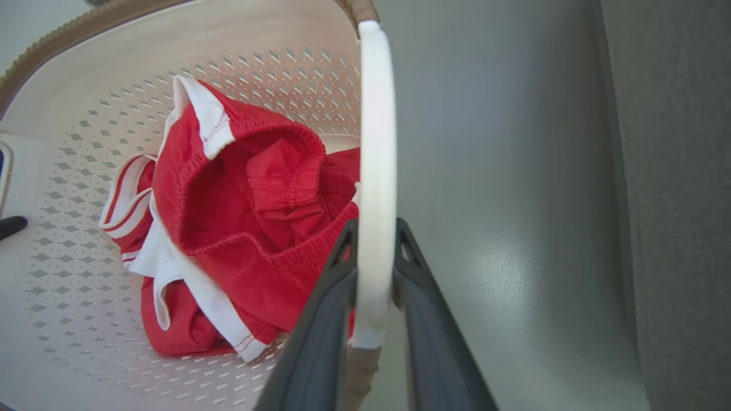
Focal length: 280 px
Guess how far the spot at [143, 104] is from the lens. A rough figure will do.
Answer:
230 mm
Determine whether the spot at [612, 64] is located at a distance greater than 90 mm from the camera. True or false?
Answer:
True
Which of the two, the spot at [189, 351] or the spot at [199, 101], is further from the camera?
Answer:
The spot at [189, 351]
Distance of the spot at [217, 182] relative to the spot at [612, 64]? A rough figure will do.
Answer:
312 mm
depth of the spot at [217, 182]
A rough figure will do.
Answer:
192 mm
